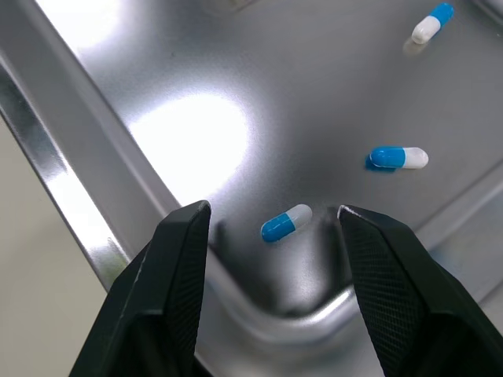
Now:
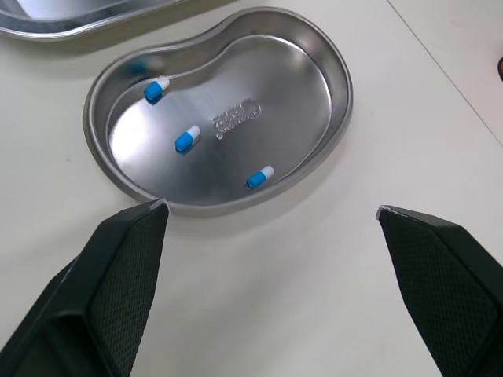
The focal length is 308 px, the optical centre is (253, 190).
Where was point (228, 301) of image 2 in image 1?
out of view
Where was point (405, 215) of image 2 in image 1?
on the gripper
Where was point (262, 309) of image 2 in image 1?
out of view
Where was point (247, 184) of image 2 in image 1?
out of view
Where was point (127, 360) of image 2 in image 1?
on the gripper
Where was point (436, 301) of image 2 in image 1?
on the gripper
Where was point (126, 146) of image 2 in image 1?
out of view
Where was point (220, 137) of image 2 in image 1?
out of view
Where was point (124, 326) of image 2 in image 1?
on the gripper
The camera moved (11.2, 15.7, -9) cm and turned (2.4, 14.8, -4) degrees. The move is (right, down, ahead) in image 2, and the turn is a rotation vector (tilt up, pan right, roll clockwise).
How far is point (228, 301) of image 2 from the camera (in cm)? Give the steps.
Same point in image 1: out of view, so can't triangulate
Depth by eye ≈ 16.6 cm
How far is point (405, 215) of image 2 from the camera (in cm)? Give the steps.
Same point in image 1: it moves with the camera, so can't triangulate
Depth by eye ≈ 8.8 cm
